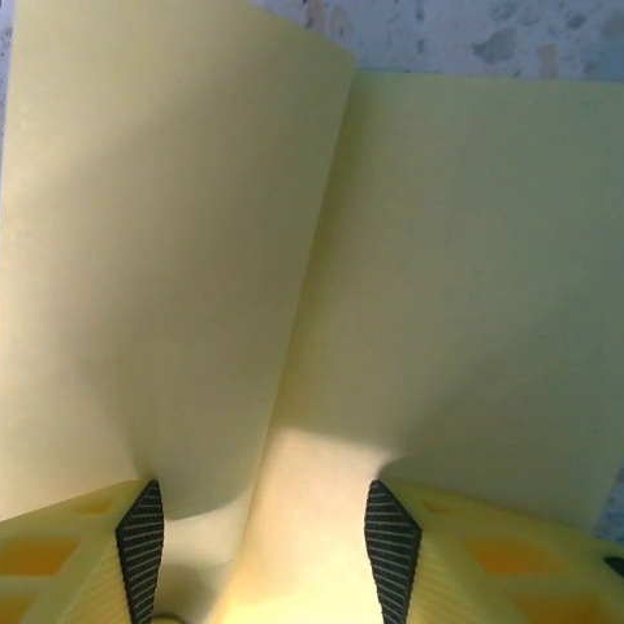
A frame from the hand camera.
How much further along its pointing direction must the tool tip go to reach the level of the paper at [297, 260]? -> Along the gripper's pointing direction, the paper at [297, 260] lies ahead of the fingertips by 0.8 cm.
Is the gripper pointing at the paper at [297, 260] tightly enough, meaning within 2.5 cm? Answer yes or no. -> No
